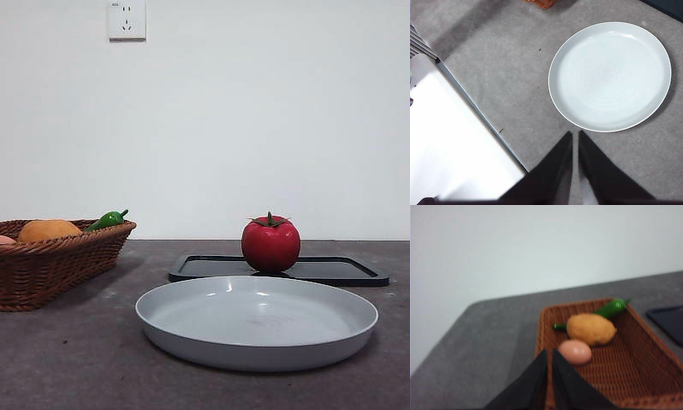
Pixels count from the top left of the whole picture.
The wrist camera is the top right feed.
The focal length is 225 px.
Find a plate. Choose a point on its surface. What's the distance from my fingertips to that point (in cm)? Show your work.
Where the fingertips would meet: pixel (576, 138), depth ≈ 12.3 cm
Plate: pixel (610, 74), depth ≈ 35.6 cm
Ahead = object depth - fingertip depth = 35.6 - 12.3 = 23.3 cm
Right of the fingertips ≈ 5.6 cm
Down from the fingertips ≈ -4.5 cm
Straight-line distance = sqrt(ahead^2 + right^2 + down^2) = sqrt(23.3^2 + 5.6^2 + (-4.5)^2) = 24.4 cm
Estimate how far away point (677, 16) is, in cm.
36.1
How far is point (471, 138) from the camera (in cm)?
38.0
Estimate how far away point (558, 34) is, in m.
0.421
